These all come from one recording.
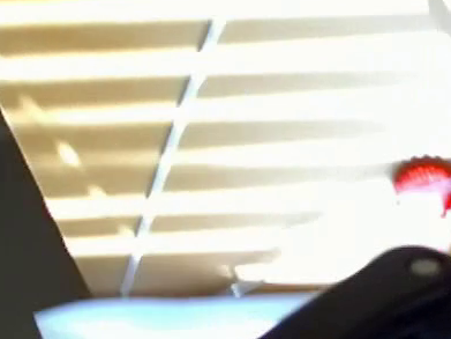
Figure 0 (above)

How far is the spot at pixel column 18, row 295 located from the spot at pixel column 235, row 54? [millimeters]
766 millimetres
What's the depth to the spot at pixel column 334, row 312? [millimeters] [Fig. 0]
110 millimetres
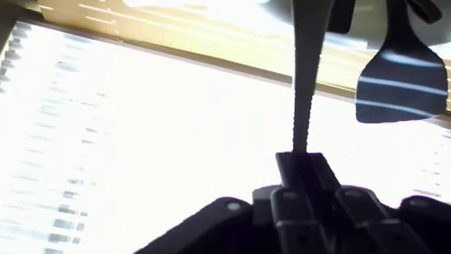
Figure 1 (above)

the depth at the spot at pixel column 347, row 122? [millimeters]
762 millimetres
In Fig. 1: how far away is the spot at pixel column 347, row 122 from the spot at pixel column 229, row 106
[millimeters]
230 millimetres
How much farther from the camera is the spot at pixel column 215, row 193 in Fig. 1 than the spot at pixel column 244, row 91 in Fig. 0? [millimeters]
325 millimetres
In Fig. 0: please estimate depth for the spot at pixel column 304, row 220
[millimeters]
402 millimetres
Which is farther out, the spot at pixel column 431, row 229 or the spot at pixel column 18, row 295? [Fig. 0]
The spot at pixel column 18, row 295
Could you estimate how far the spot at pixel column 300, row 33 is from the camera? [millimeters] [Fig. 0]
332 millimetres
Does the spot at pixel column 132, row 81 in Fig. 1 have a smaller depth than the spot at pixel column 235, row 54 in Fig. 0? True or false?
False
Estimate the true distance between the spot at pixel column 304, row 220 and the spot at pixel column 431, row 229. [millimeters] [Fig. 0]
60 millimetres
